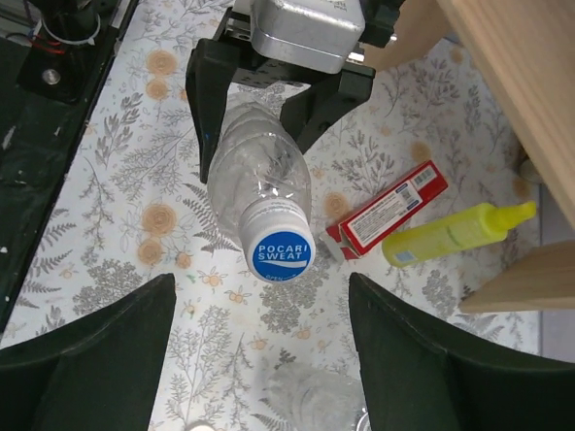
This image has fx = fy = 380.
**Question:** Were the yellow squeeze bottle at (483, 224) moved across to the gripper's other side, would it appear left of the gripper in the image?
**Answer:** Yes

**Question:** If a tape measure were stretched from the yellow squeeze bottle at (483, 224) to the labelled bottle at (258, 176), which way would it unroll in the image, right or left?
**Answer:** Left

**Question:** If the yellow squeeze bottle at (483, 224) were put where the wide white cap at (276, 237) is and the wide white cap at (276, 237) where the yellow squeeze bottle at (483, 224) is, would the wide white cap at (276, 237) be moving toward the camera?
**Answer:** No

